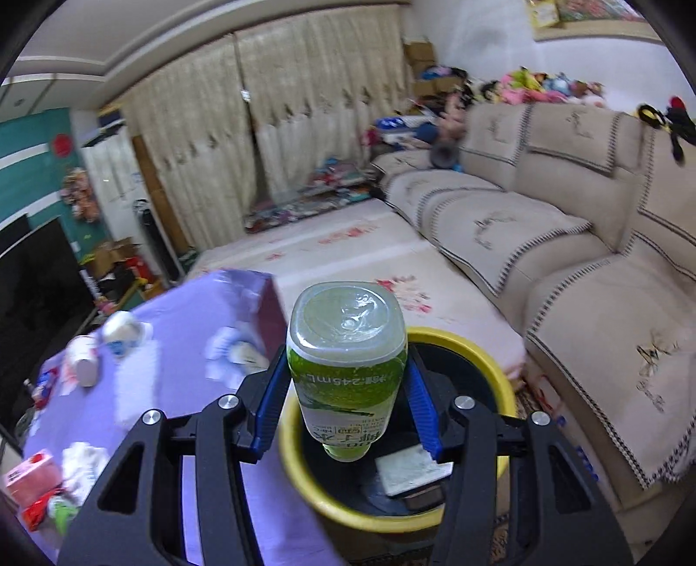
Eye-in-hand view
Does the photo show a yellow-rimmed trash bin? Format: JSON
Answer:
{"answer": true}
